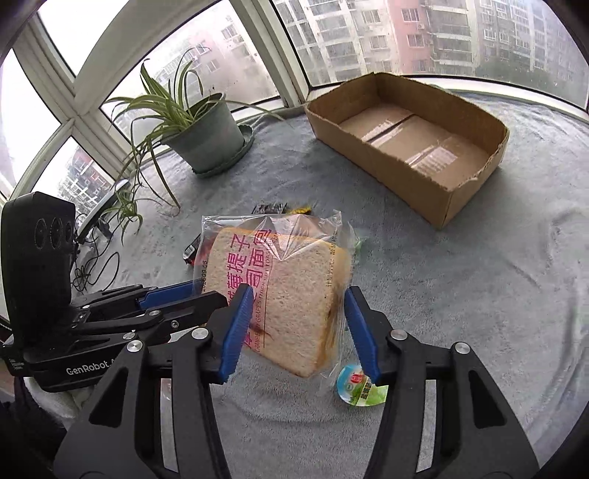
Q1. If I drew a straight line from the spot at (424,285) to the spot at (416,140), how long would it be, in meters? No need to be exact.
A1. 0.21

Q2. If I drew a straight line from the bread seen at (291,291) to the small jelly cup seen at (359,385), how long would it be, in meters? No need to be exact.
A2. 0.11

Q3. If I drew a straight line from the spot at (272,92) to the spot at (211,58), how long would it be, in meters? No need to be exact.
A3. 0.17

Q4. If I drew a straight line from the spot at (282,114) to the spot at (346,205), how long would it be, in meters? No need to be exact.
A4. 0.28

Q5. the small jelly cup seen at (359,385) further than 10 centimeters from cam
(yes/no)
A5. Yes.

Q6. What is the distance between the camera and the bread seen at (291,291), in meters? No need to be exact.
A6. 0.11

